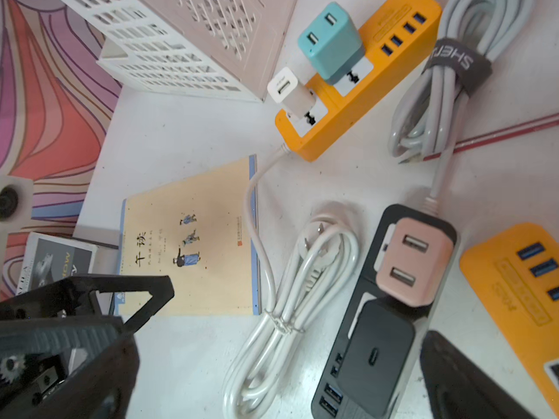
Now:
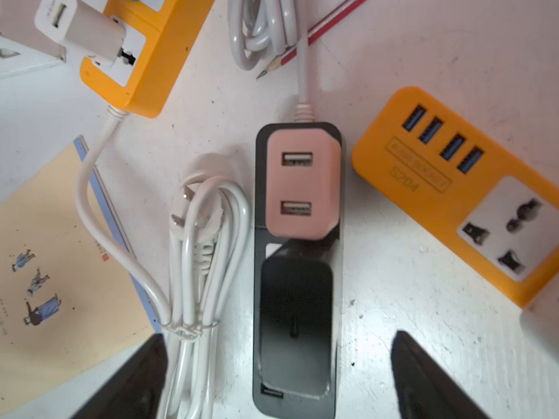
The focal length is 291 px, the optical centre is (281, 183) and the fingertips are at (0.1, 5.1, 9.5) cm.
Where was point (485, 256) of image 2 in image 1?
out of view
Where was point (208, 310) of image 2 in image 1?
[300, 318]
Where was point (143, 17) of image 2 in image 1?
[331, 96]
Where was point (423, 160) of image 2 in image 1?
[528, 289]
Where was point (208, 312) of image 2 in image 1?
[300, 320]
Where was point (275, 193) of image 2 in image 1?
[390, 260]
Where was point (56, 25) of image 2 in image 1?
[279, 92]
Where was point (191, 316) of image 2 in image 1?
[287, 316]
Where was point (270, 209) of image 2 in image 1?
[382, 268]
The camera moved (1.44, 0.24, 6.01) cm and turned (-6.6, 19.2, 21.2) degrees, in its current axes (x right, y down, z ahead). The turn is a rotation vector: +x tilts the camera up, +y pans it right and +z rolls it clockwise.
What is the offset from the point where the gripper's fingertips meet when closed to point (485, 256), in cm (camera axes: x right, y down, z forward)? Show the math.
Match in image 1: out of view, so can't triangulate
Depth ≈ 13.7 cm
Right of the camera ≈ 9.6 cm
Down from the camera ≈ 3.2 cm
Offset = (right, down, depth) - fingertips = (9.6, 3.2, 13.7) - (0.1, 5.1, 9.5) = (9.5, -1.9, 4.2) cm
If I closed now, would that point be between the fingertips? no
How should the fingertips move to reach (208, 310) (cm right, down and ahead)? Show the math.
Match in image 1: (300, 318)
Lens distortion: small, but non-square pixels can throw off triangulation
Depth ≈ 18.2 cm
Right of the camera ≈ -4.6 cm
Down from the camera ≈ 7.4 cm
Offset = (right, down, depth) - fingertips = (-4.6, 7.4, 18.2) - (0.1, 5.1, 9.5) = (-4.7, 2.3, 8.7) cm
If I closed now, would that point be between the fingertips? no
